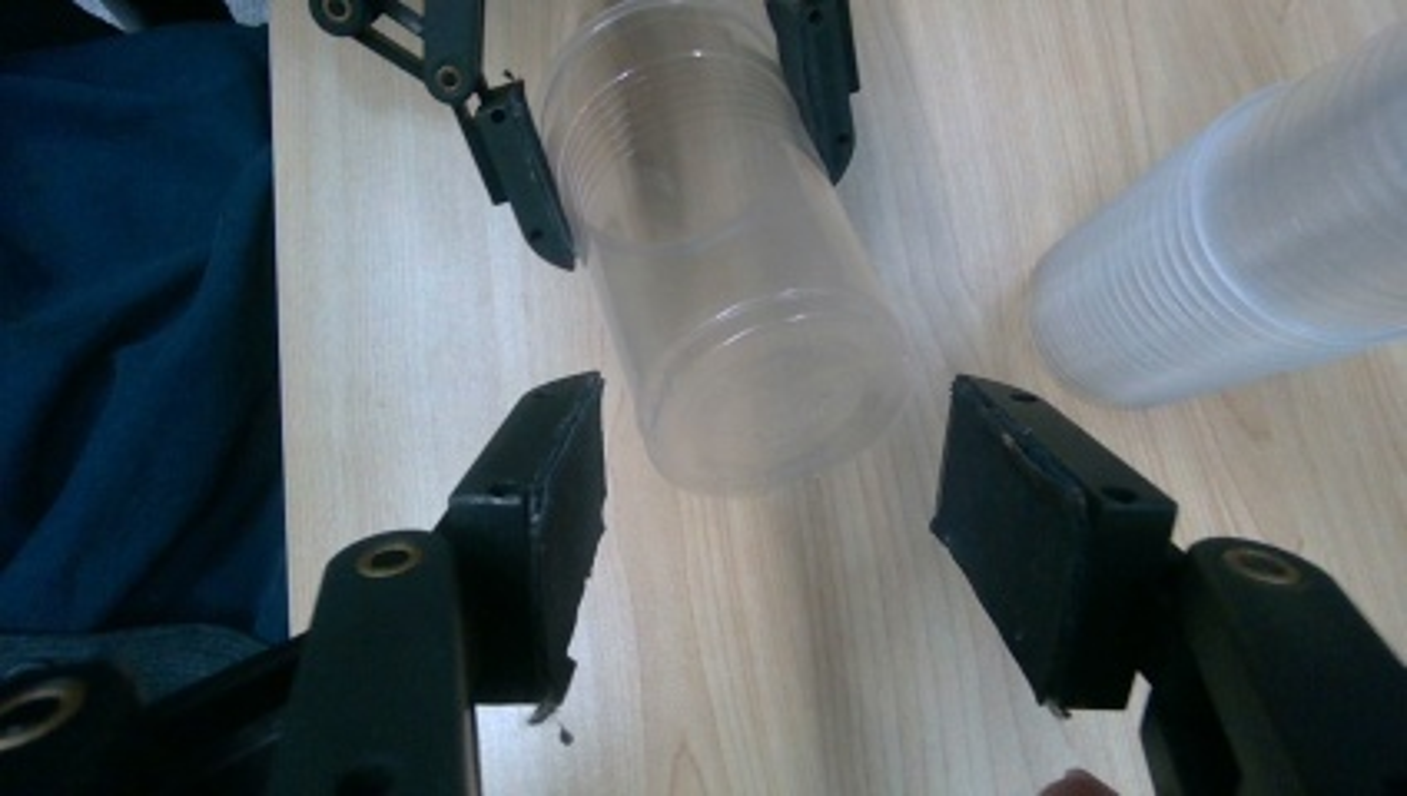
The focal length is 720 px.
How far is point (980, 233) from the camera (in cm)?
27.4
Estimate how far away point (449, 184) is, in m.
0.274
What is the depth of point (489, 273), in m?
0.268
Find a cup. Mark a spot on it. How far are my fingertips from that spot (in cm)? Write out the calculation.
Where the fingertips would meet: at (759, 439), depth ≈ 11.2 cm
Cup: at (754, 326), depth ≈ 11.3 cm
Ahead = object depth − fingertip depth = 11.3 − 11.2 = 0.1 cm
Right of the fingertips ≈ -0.1 cm
Down from the fingertips ≈ -1.8 cm
Straight-line distance = √(ahead² + right² + down²) = √(0.1² + (-0.1)² + (-1.8)²) = 1.8 cm
